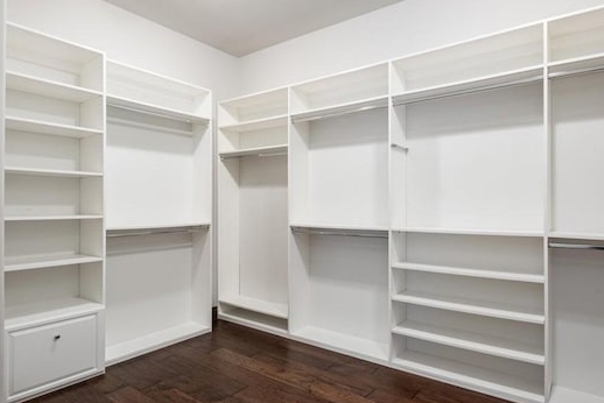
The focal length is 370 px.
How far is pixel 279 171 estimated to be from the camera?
3.87 meters

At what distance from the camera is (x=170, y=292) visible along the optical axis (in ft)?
12.1

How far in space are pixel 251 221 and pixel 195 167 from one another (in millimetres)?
817

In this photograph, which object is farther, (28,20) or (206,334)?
(206,334)

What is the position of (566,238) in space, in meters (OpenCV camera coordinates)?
(1.54, 0.21, 2.08)

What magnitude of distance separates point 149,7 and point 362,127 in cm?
217

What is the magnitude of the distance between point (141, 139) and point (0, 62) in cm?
133

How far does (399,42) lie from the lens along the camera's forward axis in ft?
10.3

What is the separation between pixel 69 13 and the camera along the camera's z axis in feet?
10.3

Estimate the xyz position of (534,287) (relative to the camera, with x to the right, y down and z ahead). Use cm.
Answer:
(160, 59, 246)

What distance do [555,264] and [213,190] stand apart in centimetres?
319

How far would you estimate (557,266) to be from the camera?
7.65 ft

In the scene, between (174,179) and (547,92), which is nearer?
(547,92)

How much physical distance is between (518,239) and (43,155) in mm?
3472

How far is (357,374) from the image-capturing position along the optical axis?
8.85 feet

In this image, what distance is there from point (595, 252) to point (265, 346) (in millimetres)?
2560

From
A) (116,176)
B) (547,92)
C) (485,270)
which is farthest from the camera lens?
(116,176)

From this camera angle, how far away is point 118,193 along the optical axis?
3333 mm

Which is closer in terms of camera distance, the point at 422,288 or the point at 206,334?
the point at 422,288

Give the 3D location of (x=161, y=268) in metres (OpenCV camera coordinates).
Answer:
(-1.34, 0.64, 3.63)

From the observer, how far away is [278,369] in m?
2.81

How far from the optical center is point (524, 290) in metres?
2.48

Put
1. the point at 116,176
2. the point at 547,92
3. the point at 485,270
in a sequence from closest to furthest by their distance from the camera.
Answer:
the point at 547,92
the point at 485,270
the point at 116,176
